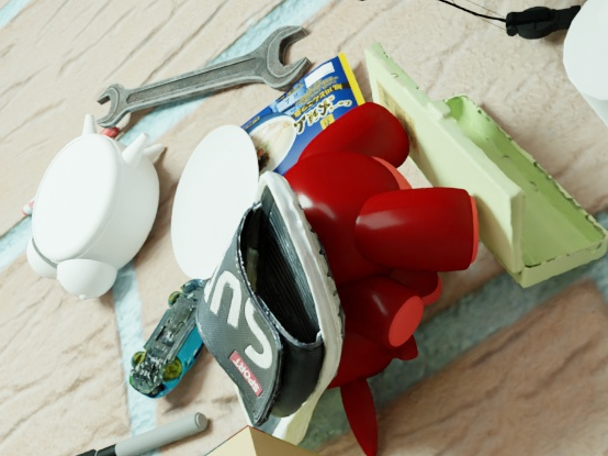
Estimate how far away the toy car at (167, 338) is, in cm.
82.4
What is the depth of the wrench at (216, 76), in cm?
96.5
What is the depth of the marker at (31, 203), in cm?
105.1
